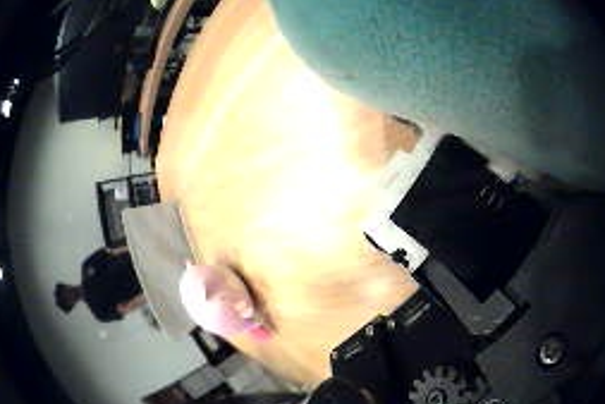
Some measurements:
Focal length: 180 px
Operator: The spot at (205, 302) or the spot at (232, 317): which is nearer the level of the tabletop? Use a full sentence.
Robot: The one that's lower is the spot at (232, 317).
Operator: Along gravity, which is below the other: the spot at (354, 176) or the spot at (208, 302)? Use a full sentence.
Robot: Of the spot at (354, 176) and the spot at (208, 302), the spot at (354, 176) is lower.
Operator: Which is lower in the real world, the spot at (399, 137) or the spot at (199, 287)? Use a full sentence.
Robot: The one that's lower is the spot at (399, 137).
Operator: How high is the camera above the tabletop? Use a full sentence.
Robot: The camera is 0.116m above the tabletop.
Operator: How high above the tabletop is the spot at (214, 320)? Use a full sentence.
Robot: Relative to the tabletop, the height of the spot at (214, 320) is 0.074m.
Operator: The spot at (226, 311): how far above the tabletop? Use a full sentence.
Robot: Measured up from the tabletop, the spot at (226, 311) is at 0.057m.
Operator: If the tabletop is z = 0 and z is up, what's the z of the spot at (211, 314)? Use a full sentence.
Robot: The spot at (211, 314) is 0.074m above the tabletop.
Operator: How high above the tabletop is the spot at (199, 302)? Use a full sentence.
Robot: Measured up from the tabletop, the spot at (199, 302) is at 0.080m.
